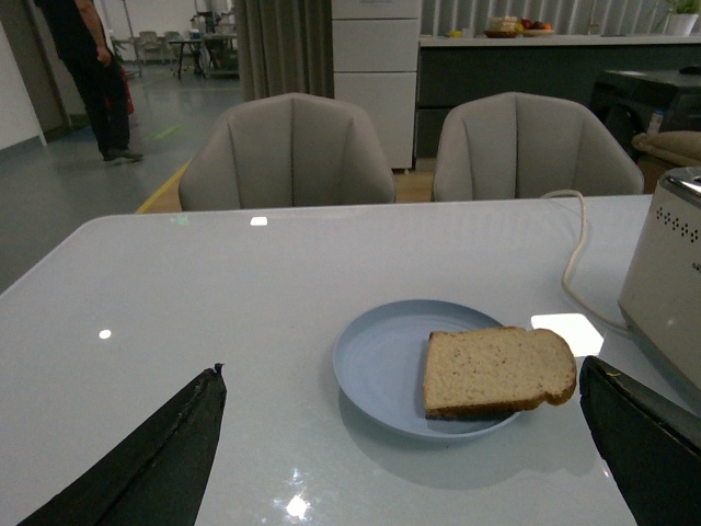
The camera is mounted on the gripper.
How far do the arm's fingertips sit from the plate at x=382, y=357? 378 millimetres
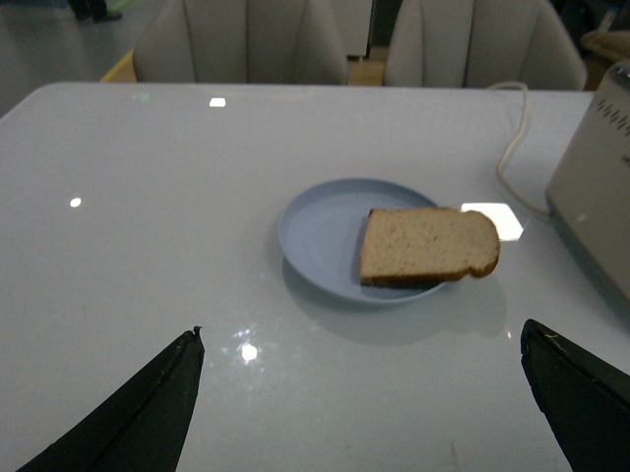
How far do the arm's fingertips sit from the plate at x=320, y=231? 359 millimetres
